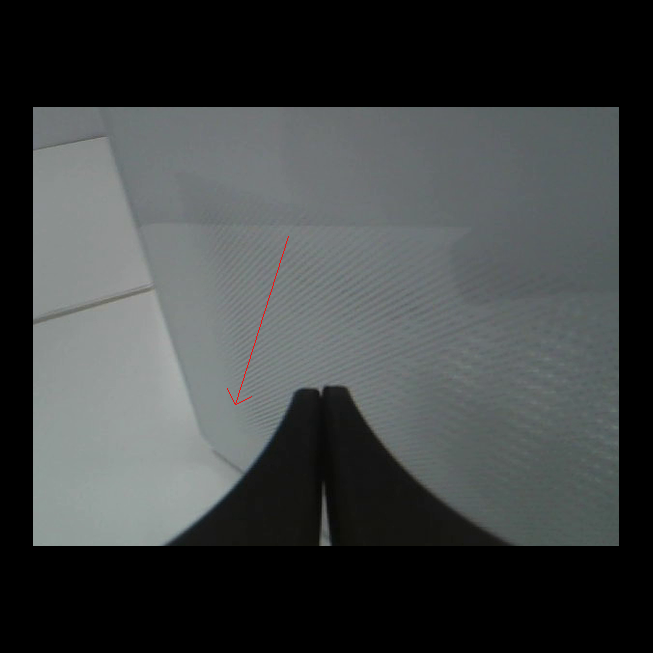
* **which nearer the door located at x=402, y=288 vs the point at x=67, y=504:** The door located at x=402, y=288.
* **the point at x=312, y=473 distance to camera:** 8.3 cm.
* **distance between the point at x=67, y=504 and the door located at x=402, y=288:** 29.1 cm.
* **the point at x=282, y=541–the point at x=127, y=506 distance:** 29.9 cm.
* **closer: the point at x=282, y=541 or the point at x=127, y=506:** The point at x=282, y=541.
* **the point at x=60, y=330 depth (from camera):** 47.4 cm.
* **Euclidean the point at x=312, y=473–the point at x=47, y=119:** 82.2 cm.
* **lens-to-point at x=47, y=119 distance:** 70.7 cm.
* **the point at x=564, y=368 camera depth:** 13.0 cm.
